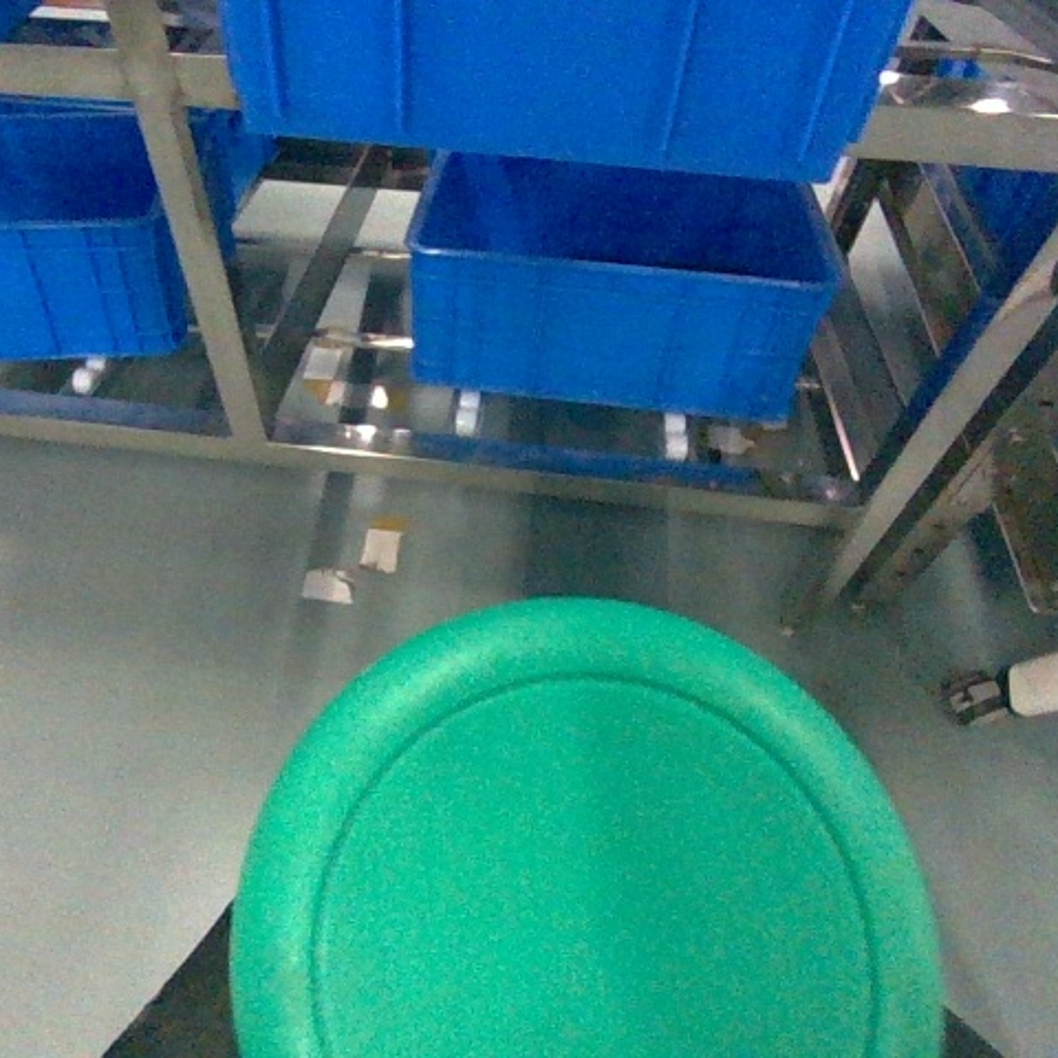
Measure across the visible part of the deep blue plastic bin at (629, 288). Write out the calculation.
Real size: about 41.0 cm
Edges: (414, 269), (826, 306)
Size in the image = sqrt((826 - 414)^2 + (306 - 269)^2) = 414 px
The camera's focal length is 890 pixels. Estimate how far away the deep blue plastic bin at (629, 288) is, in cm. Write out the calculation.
Depth = focal length * real size / size in the image = 890 * 41.0 / 414 = 88.1 cm
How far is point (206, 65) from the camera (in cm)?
60.1
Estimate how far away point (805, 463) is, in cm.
126.4
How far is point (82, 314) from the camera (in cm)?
98.7
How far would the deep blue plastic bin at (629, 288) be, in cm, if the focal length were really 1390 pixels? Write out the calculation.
Depth = focal length * real size / size in the image = 1390 * 41.0 / 414 = 137.7 cm
